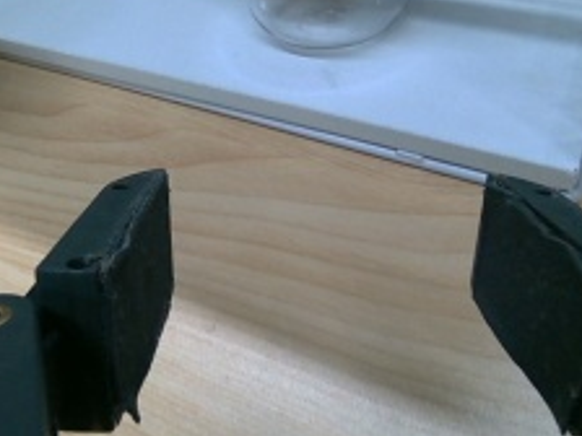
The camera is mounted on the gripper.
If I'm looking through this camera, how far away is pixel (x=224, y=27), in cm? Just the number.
26.2
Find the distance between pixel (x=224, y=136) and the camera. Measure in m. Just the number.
0.236
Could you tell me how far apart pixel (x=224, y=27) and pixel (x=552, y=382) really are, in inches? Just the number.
8.8
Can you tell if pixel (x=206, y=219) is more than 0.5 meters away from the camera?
No.
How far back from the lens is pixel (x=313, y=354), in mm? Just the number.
167
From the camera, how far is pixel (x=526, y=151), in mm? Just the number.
188
